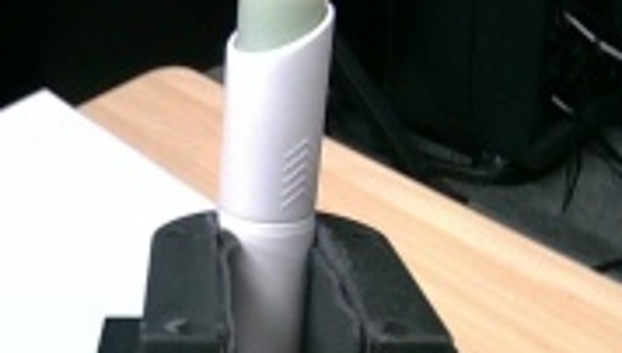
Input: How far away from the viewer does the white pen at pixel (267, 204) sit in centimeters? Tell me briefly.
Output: Approximately 8.8 cm.
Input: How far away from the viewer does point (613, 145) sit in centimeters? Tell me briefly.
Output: Approximately 150.6 cm.
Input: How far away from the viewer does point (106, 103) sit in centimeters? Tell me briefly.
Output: Approximately 50.7 cm.
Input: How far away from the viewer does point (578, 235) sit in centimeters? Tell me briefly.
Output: Approximately 131.3 cm.
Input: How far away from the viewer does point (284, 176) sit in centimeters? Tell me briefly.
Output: Approximately 8.7 cm.
